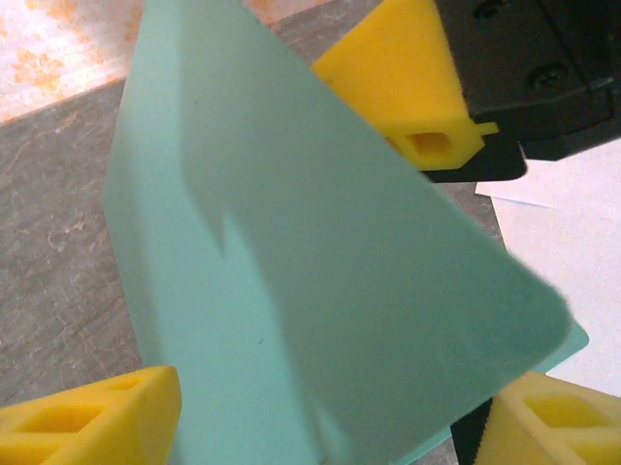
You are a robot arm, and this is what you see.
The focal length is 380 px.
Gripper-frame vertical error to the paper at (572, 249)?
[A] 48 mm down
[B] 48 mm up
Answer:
A
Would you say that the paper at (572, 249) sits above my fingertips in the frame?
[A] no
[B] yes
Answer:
B
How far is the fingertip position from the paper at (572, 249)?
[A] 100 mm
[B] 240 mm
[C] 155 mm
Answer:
B
